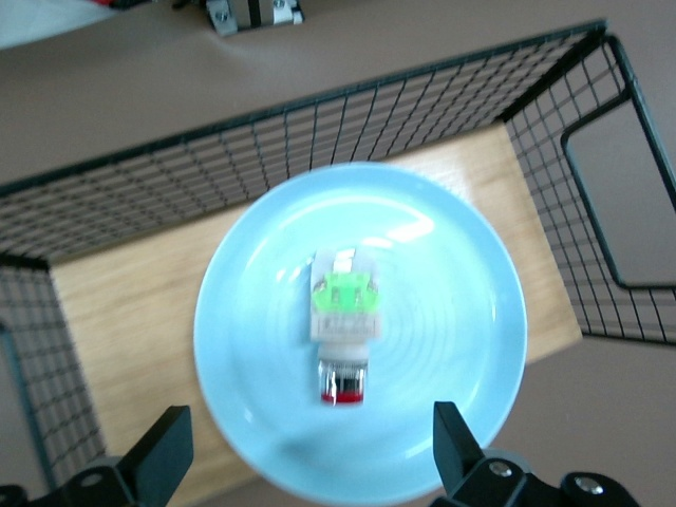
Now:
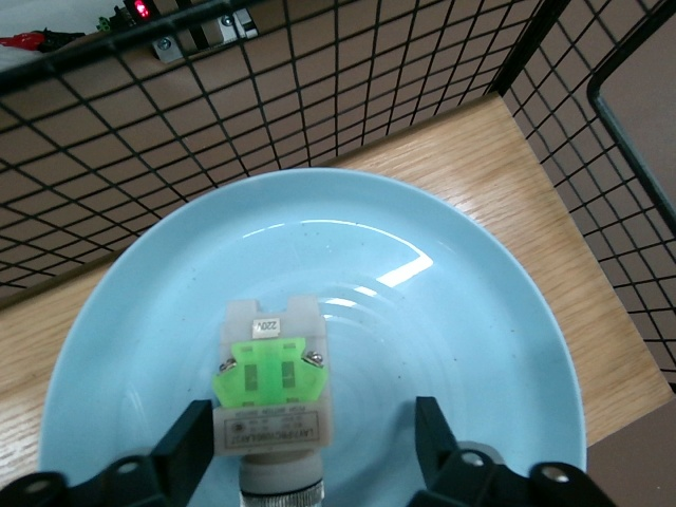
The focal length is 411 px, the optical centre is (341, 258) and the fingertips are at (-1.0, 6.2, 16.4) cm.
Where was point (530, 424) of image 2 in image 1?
[494, 346]
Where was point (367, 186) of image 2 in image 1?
[409, 180]
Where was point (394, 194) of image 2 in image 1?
[427, 188]
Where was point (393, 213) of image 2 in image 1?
[424, 200]
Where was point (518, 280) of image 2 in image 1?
[500, 254]
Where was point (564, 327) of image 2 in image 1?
[523, 289]
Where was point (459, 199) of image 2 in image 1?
[467, 194]
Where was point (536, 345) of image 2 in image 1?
[504, 298]
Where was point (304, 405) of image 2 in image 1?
[367, 313]
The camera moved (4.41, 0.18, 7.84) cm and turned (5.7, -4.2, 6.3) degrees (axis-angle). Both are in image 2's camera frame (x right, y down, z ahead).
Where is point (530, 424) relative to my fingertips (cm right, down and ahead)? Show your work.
In image 1: (494, 346)
Lens distortion: small
With the camera's turn undone = (494, 346) rotated by (-5.7, 4.2, -6.3) degrees = (545, 373)
Parallax in y = 373 - 424 = -51 px
Pixels from centre = 373 - 258 = 115 px
Depth = (focal length * move down - pixels from centre * move ahead) / parallax = (411 * 0.18 - 115 * 7.84) / (-51) = (73.98 - 901.6) / (-51) = -827.62 / (-51) = 16.2 cm
Right of the camera: about 7.6 cm
Down from the camera: about 6.6 cm
From the fingertips = (right, down, depth) - fingertips = (7.6, 6.6, 16.2) - (-1.0, 6.2, 16.4) = (8.6, 0.4, -0.2) cm
Between the fingers? no
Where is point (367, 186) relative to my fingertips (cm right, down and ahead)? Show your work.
In image 1: (409, 180)
Lens distortion: small
With the camera's turn undone = (409, 180) rotated by (-5.7, 4.2, -6.3) degrees = (432, 212)
Parallax in x = 432 - 367 = 65 px
Pixels from centre = 432 - 341 = 91 px
Depth = (focal length * move right - pixels from centre * move ahead) / parallax = (411 * 4.41 - 91 * 7.84) / 65 = (1812.51 - 713.44) / 65 = 1099.07 / 65 = 16.9 cm
Right of the camera = (x - centre x) * depth / focal length = (367 - 341) * 16.9 / 411 = 1.1 cm
Down from the camera = (y - centre y) * depth / focal length = (186 - 258) * 16.9 / 411 = -3.0 cm
From the fingertips = (right, down, depth) - fingertips = (1.1, -3.0, 16.9) - (-1.0, 6.2, 16.4) = (2.1, -9.2, 0.5) cm
Between the fingers? no
